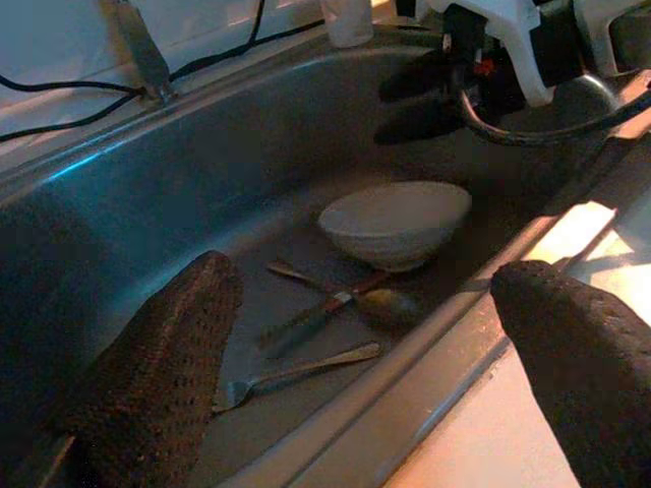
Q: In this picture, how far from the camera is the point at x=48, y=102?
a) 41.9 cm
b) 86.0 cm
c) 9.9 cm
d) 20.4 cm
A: a
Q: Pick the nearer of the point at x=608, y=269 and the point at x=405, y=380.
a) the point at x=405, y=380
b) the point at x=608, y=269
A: a
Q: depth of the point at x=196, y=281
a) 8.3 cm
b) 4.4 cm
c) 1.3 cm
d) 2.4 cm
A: a
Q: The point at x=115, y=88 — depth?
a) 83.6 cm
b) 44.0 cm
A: b
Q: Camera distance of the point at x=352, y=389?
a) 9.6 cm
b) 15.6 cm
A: b
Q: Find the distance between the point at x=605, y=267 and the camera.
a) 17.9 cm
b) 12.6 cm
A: a
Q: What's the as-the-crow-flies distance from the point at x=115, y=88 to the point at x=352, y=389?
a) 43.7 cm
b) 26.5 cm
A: a
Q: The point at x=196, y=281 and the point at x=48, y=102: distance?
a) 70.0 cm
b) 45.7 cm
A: b
